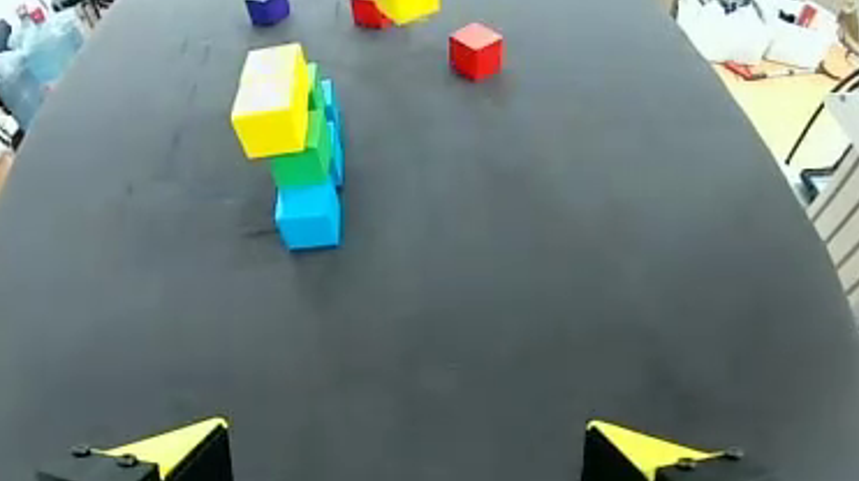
When painting this scene from back to front, would the red cube at (478, 49) be painted before the yellow cube at (272, 102)?
yes
If a detector's box for the red cube at (478, 49) landed squarely on the purple cube at (267, 3), is the box displaced to the right or left of where it belongs?
left
Suppose a cable pulls the end blue cube at (306, 211) and the purple cube at (267, 3) toward the lens at the same speed. Does the end blue cube at (306, 211) arrive first?
yes
If the red cube at (478, 49) and the end blue cube at (306, 211) were swept rightward together in the camera's view, which of the red cube at (478, 49) or the end blue cube at (306, 211) would be at the back, liable to be bumped from behind?
the end blue cube
For someone facing the lens head-on, which arm, left or right, would have to reach across their body to touch the yellow cube at (272, 102)?
left
To tow the yellow cube at (272, 102) further from the centre of the photo, which side of it should the rope be tied to, left or right?
left
